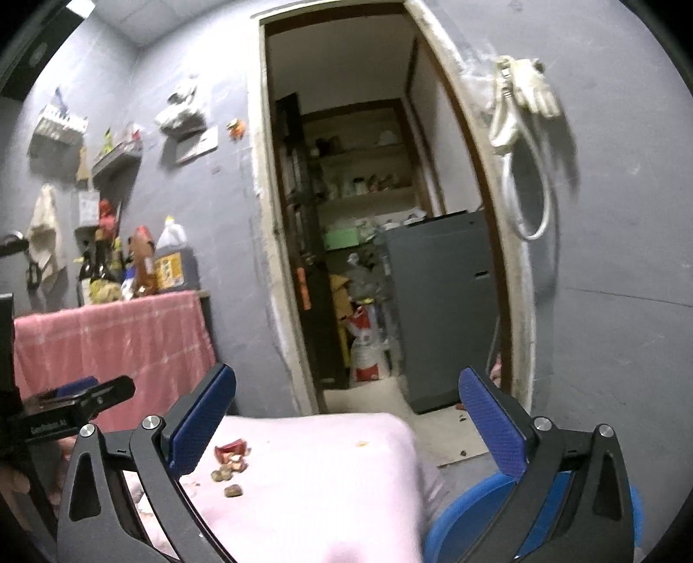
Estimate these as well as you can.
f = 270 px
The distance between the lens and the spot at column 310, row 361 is 83 cm.
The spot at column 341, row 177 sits 197 cm from the camera.
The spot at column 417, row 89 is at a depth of 145 cm.
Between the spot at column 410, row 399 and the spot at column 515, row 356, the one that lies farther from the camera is the spot at column 410, row 399.
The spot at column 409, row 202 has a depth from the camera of 194 cm.
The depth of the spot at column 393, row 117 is 188 cm.
